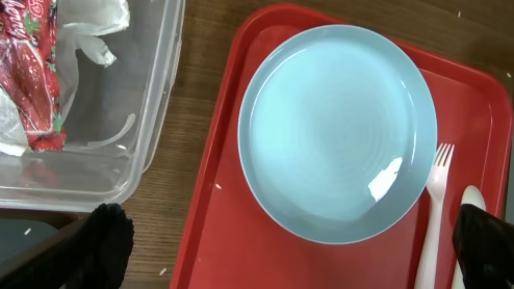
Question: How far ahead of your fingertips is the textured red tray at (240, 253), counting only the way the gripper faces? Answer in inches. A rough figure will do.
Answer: Around 5 inches to go.

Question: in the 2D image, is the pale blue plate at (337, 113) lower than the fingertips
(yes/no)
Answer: No.

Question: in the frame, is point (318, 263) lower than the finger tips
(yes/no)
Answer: Yes.

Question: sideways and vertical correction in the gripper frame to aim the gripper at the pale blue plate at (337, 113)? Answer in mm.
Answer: Aligning the claw with the pale blue plate at (337, 113) in the tool frame takes 40 millimeters right and 70 millimeters down.

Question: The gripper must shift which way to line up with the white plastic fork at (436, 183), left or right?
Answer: Going by the photo, right.

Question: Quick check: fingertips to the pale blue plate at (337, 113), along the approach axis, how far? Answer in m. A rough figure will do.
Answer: 0.20 meters in the pointing direction.

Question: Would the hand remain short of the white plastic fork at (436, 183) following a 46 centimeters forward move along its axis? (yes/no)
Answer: No.

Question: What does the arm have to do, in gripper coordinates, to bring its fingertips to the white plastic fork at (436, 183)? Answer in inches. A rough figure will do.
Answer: Shift 6 inches right, 6 inches down and 7 inches forward.

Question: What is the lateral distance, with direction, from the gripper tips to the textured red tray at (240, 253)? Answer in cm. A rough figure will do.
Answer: From here, 4 centimeters left.

